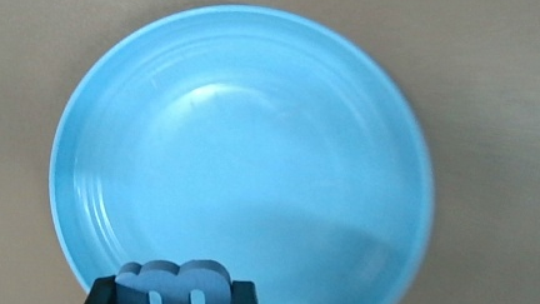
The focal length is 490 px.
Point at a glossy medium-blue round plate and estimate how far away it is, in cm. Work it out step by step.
Pixel: (238, 136)
Endpoints: (63, 114), (430, 221)
Size in the image = sqrt((430 - 63)^2 + (221 - 114)^2) = 382 px
Actual size ≈ 19.6 cm
Depth = focal length * actual size / size in the image = 490 * 19.6 / 382 = 25.1 cm
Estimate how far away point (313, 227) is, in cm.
26.9
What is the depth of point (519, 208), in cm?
26.0
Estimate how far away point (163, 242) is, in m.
0.282
